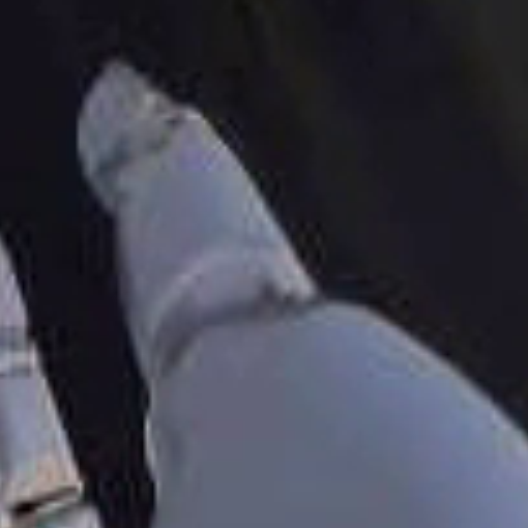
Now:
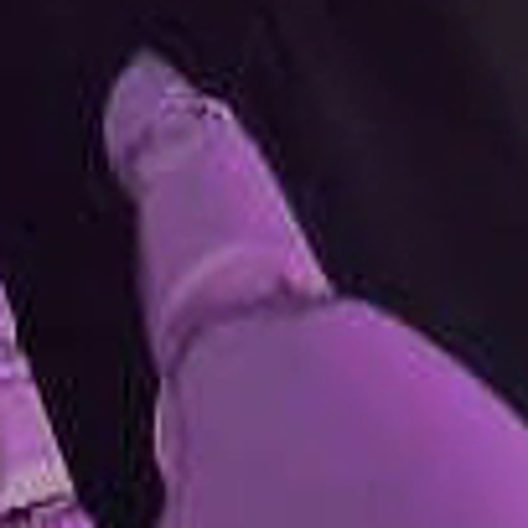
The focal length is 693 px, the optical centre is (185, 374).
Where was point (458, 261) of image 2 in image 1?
[435, 260]
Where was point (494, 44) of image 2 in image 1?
[477, 41]
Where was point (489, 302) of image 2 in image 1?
[466, 302]
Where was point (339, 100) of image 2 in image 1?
[317, 95]
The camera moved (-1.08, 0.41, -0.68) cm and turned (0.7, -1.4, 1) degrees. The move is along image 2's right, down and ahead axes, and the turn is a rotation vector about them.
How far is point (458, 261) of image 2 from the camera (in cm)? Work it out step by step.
Same point in image 1: (435, 260)
Lens distortion: too large to triangulate
Depth ~ 70.6 cm
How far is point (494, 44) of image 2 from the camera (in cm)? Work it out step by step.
Same point in image 1: (477, 41)
Lens distortion: too large to triangulate
Depth ~ 72.1 cm
